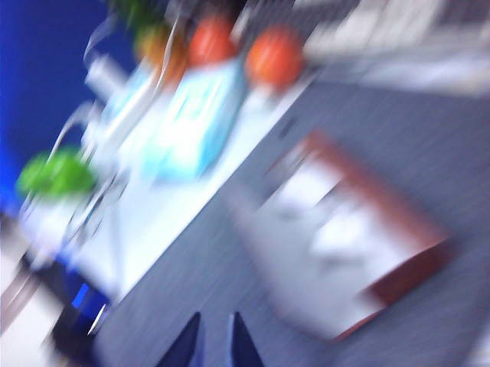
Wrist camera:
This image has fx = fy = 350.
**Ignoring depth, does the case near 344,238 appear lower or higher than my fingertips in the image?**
Higher.

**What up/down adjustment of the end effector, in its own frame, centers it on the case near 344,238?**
3.4in down.

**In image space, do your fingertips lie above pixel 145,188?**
No.

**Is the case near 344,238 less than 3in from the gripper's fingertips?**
No.

